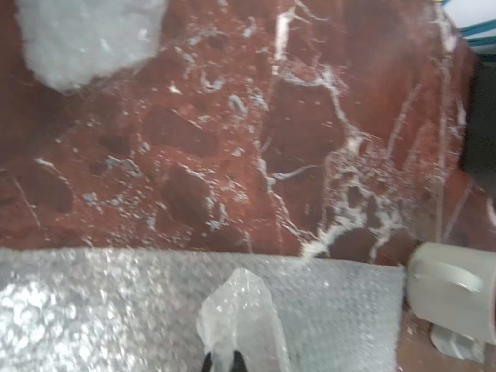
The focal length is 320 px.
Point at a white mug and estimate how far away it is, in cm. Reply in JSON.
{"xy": [462, 283], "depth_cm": 30.5}
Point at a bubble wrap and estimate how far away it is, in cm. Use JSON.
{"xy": [48, 369], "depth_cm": 16.3}
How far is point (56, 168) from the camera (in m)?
0.162
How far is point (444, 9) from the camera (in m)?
0.430
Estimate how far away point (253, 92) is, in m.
0.234
